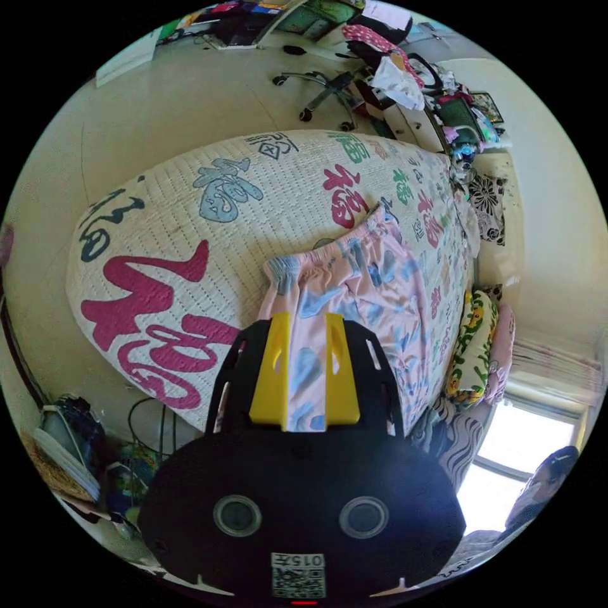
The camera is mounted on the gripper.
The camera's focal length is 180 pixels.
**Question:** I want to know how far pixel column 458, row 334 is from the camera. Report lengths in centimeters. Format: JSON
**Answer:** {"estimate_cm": 94.1}

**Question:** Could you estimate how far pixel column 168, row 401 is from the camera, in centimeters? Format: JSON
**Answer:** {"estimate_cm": 13.7}

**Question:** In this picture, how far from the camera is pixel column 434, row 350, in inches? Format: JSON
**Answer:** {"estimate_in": 23.0}

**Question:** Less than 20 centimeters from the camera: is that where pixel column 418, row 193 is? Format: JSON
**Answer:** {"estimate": false}

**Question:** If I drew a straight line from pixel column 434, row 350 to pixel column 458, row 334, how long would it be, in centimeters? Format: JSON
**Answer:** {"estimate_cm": 64.2}

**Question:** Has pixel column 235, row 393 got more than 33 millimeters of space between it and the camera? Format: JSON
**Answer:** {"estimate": true}

